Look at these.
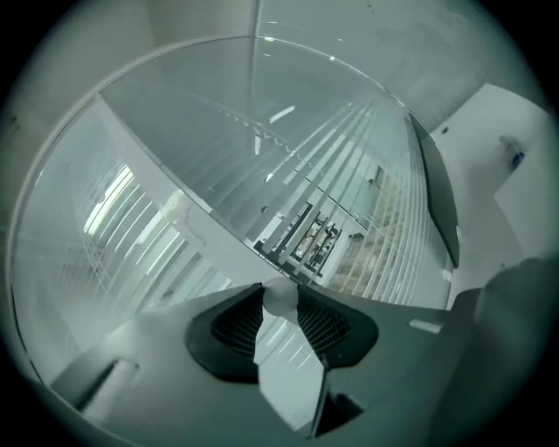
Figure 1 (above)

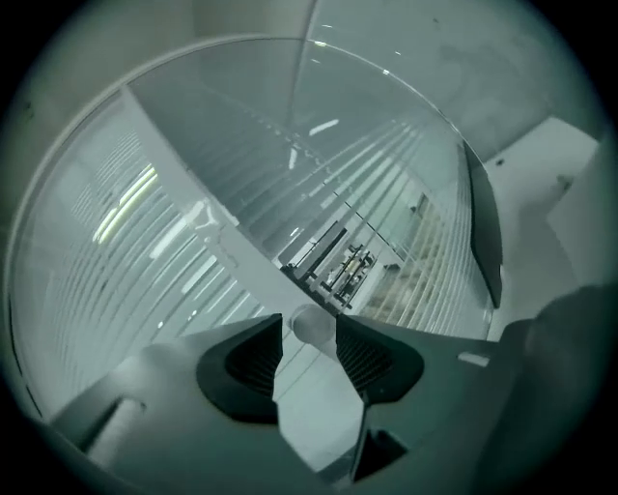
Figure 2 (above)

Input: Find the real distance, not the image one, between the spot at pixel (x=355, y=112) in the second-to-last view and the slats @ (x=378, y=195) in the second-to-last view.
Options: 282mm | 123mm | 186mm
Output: 282mm
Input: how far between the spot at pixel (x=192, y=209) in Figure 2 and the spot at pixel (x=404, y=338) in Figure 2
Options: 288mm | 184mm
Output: 184mm
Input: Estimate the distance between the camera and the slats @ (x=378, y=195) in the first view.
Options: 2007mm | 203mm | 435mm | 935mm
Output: 203mm
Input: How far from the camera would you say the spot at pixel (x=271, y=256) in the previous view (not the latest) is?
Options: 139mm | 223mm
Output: 139mm
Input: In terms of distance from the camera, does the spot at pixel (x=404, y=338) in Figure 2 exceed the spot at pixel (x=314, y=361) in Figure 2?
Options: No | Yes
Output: No
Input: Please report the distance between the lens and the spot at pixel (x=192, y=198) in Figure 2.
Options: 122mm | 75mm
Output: 122mm
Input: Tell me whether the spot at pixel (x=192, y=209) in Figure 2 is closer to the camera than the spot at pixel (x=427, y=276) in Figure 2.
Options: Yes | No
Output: Yes
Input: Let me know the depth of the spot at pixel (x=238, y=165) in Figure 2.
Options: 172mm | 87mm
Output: 172mm
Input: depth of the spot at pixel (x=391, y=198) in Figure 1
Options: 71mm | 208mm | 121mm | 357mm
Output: 208mm
